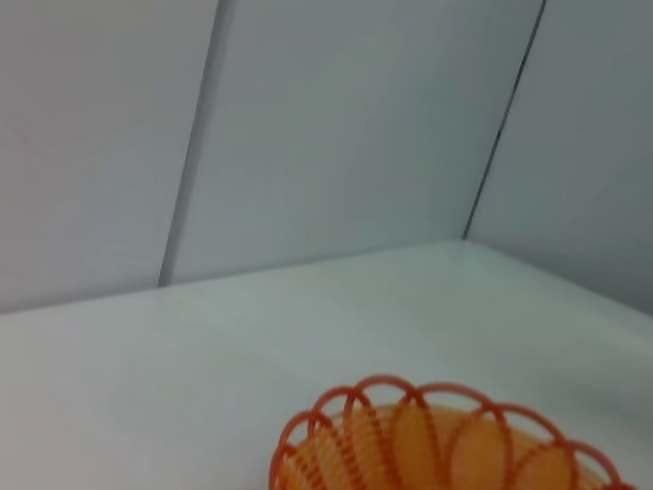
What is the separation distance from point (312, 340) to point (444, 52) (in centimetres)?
27.8

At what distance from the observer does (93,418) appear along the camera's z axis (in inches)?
16.43

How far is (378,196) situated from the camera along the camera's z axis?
74.5cm

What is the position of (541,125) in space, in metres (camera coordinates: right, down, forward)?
(0.189, -0.105, 0.854)

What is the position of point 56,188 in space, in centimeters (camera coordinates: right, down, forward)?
(-13.4, -2.8, 49.0)

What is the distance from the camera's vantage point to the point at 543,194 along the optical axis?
2.826ft

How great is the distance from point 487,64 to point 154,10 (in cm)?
37.7

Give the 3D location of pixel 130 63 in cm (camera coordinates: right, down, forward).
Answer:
(-9.8, -9.1, 49.4)

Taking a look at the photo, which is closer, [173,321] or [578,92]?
[173,321]

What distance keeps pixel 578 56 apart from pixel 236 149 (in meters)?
0.375

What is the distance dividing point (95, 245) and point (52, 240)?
0.031m

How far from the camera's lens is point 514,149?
2.854 feet

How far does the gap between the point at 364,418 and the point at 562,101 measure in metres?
0.529

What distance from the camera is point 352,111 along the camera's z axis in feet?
2.195

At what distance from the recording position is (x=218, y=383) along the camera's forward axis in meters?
0.480

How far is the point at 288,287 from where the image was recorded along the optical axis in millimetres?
642

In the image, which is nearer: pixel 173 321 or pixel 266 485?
pixel 266 485

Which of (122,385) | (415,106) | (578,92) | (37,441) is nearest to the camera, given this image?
(37,441)

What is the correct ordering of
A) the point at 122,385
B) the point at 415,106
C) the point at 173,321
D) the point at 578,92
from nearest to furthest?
the point at 122,385
the point at 173,321
the point at 415,106
the point at 578,92

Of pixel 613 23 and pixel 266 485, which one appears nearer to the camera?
pixel 266 485

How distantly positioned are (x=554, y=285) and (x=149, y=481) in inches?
20.53

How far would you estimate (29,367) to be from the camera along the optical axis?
0.446 metres

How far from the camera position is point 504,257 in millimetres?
880
